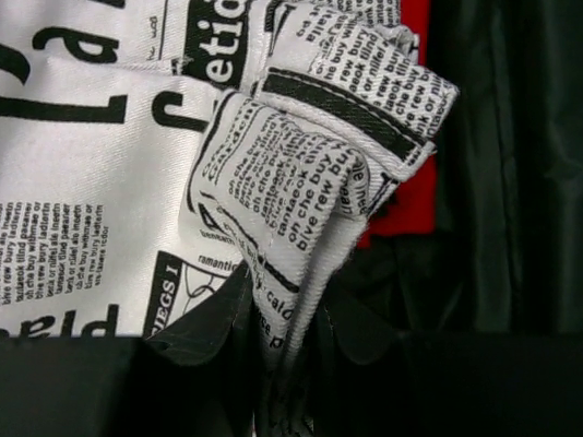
Input: Estimate the camera's range to the bunched hem seen at (285, 306).
[A] 1 cm
[B] 4 cm
[C] 2 cm
[D] 10 cm
Output: [D] 10 cm
Input: Which of the spot at (423, 287) and the spot at (259, 423) is the camera farther from?
[A] the spot at (259, 423)
[B] the spot at (423, 287)
Output: [B] the spot at (423, 287)
Input: which one closer to camera, the spot at (297, 84) or the spot at (497, 37)?
[A] the spot at (297, 84)
[B] the spot at (497, 37)
Output: [A] the spot at (297, 84)
Input: In the actual world, the spot at (497, 37) is how far from the bunched hem seen at (285, 306)?
[A] 36 cm
[B] 22 cm
Output: [B] 22 cm
Input: How far is the spot at (199, 330) from me, looking through this camera?
[A] 5 cm
[B] 8 cm
Output: [B] 8 cm
Input: Depth to the spot at (513, 319), please.
[A] 14 cm
[B] 4 cm
[C] 8 cm
[D] 24 cm
Output: [D] 24 cm
